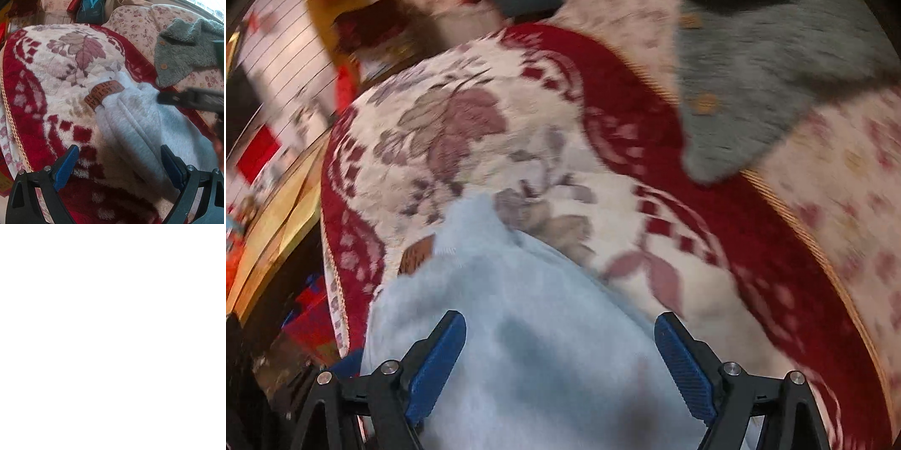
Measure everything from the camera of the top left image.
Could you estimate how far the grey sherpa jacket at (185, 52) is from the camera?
30.3 cm, roughly.
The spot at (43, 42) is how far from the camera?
Its depth is about 18.6 cm.
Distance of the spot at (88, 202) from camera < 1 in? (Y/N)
N
